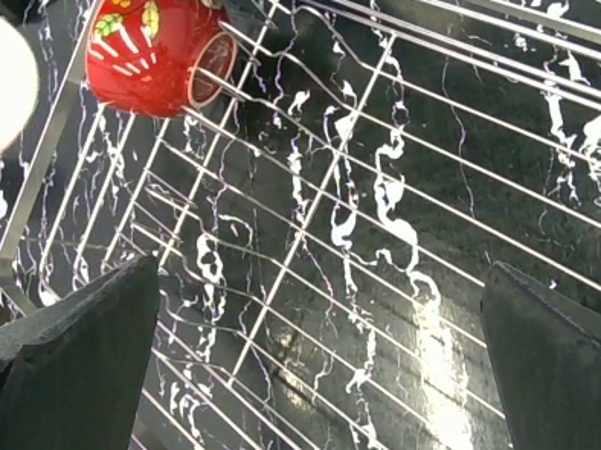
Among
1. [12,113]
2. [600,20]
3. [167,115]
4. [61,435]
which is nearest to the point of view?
[61,435]

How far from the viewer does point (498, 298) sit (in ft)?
0.443

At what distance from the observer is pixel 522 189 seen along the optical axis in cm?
35.9

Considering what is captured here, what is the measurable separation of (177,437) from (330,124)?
0.285 m

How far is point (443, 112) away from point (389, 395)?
19.3 cm

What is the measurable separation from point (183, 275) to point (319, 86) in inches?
7.72

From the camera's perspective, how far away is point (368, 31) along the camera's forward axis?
0.427 m

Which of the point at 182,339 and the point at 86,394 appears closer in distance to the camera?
the point at 86,394

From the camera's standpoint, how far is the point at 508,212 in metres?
0.365

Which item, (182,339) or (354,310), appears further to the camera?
(182,339)

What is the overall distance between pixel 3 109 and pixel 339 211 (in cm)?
30.0

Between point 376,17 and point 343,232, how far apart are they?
15.7cm

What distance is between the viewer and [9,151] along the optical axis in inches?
26.35

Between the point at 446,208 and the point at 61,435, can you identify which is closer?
the point at 61,435

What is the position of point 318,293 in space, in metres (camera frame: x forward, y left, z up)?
(0.438, -0.013, -0.049)

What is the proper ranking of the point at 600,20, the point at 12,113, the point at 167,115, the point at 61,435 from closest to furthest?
the point at 61,435 → the point at 600,20 → the point at 167,115 → the point at 12,113

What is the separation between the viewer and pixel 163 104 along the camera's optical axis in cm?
40.9

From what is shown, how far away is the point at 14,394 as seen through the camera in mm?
86

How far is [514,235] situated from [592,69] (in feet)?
0.357

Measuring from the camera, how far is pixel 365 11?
42.4 centimetres

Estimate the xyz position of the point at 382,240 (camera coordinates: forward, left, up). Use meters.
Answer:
(0.412, -0.057, -0.010)

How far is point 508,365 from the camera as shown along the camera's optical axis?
0.127m

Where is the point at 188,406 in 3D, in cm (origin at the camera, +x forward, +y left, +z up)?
(49.9, 9.1, -14.8)
